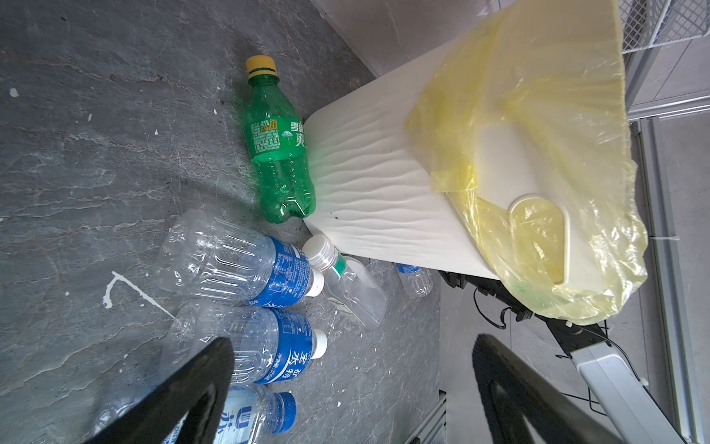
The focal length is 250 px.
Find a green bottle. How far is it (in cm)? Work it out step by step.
Pixel: (272, 119)
Opposite edges: (247, 144), (303, 131)
Size in pixels = √((303 - 247)² + (144 - 131)²) = 57 px
Physical size ≈ 5.8 cm
Depth = focal length · physical size / size in pixels = 250 · 5.8 / 57 = 25.4 cm
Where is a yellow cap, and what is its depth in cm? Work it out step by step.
Pixel: (260, 63)
Opposite edges: (246, 67), (274, 64)
Size in pixels = √((274 - 246)² + (67 - 64)²) = 28 px
Physical size ≈ 2.9 cm
Depth = focal length · physical size / size in pixels = 250 · 2.9 / 28 = 25.9 cm
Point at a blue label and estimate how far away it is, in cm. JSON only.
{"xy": [294, 349], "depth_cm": 24.3}
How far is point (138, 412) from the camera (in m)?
0.060
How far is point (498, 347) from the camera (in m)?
0.081
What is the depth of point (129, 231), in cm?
19.8
